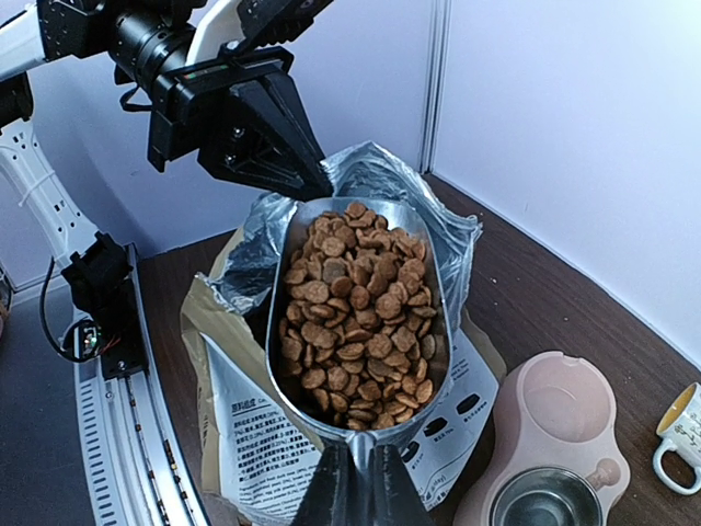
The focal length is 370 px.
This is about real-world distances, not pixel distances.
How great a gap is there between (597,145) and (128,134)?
818mm

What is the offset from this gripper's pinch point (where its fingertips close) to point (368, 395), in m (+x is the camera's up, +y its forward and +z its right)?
(0.015, 0.012, 0.002)

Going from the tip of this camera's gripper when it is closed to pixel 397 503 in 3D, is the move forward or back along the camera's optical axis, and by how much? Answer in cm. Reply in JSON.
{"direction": "back", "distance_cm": 2.9}

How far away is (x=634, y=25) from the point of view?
394 millimetres

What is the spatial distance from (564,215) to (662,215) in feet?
0.671

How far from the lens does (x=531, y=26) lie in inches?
21.93

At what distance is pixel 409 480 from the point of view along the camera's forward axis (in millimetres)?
71

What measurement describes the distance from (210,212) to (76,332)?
0.353 metres

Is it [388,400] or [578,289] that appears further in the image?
[578,289]

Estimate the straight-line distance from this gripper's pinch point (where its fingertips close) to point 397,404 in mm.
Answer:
20

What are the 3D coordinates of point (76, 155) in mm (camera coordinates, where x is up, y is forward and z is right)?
(180, 491, -477)

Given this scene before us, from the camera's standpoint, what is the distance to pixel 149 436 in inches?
14.13

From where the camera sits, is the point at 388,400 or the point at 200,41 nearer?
the point at 388,400

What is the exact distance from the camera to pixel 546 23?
529 millimetres

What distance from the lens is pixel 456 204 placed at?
0.793m

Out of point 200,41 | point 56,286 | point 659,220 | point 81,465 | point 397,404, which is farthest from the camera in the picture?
point 56,286

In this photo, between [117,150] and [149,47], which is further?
[117,150]

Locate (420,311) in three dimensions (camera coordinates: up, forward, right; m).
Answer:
(-0.017, 0.120, 0.021)

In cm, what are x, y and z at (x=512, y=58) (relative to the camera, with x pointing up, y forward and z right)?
(40.4, 62.5, 31.3)

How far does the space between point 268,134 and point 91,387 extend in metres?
0.447

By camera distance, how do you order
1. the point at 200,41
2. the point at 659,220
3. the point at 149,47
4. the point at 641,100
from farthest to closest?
the point at 659,220 > the point at 641,100 > the point at 149,47 > the point at 200,41

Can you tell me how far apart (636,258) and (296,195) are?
2.044 feet

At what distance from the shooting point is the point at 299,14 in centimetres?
15.1

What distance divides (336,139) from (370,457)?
76.2 centimetres

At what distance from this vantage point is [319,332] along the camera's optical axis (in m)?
0.114

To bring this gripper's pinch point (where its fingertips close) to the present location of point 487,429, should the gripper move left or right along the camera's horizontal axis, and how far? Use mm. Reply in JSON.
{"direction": "right", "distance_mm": 155}

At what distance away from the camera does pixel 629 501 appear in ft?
0.956
